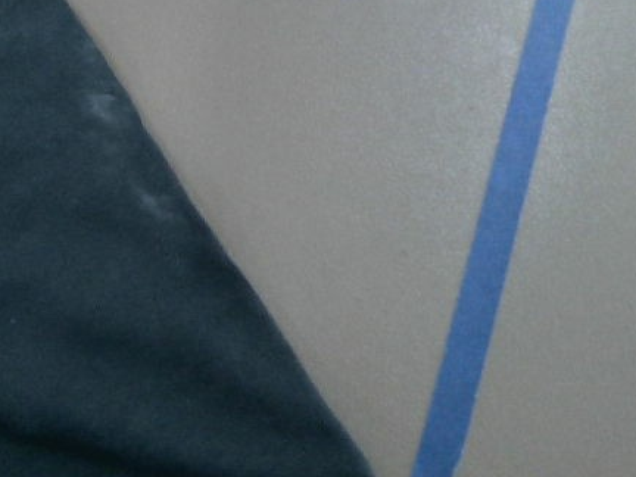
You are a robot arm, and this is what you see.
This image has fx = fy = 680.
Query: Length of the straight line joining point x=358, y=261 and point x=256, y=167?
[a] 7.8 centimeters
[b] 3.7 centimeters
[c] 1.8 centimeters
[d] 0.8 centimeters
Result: [b]
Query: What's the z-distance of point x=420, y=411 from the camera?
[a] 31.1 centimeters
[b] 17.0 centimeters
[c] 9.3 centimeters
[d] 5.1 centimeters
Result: [b]
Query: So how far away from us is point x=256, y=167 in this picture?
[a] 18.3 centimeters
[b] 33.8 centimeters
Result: [a]
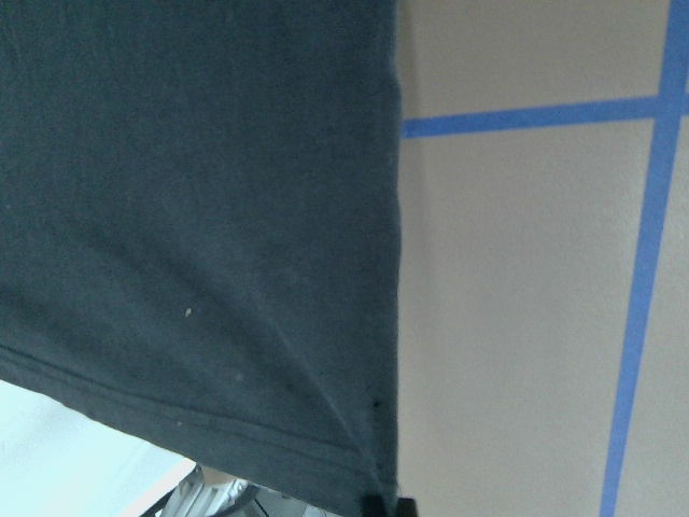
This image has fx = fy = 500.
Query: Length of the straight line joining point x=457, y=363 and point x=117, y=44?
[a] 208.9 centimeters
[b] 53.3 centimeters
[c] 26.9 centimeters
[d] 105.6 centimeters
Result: [c]
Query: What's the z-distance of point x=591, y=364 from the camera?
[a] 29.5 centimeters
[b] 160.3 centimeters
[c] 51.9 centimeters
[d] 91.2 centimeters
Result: [a]
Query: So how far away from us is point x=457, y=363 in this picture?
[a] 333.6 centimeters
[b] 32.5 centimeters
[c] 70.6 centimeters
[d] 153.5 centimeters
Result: [b]
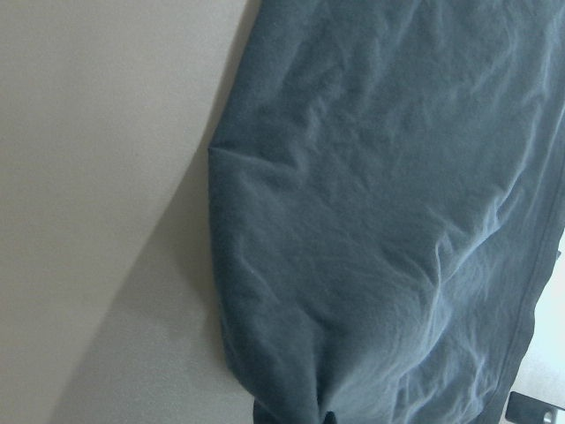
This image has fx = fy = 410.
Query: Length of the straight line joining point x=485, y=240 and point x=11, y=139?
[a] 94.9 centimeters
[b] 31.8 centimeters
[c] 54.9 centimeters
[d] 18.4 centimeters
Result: [b]
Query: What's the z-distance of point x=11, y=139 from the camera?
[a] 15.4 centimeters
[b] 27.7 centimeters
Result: [a]
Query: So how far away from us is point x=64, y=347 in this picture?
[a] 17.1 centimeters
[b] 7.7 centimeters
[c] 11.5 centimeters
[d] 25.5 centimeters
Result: [a]
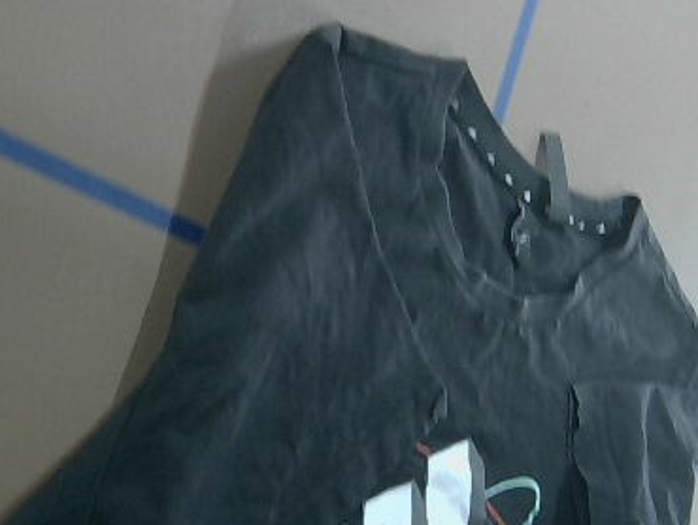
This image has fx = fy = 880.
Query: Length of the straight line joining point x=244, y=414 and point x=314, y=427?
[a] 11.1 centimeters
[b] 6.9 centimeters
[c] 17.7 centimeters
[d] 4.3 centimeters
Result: [d]
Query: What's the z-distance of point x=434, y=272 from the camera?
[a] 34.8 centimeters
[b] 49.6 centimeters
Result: [b]
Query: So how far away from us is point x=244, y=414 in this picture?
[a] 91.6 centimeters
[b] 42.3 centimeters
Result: [b]
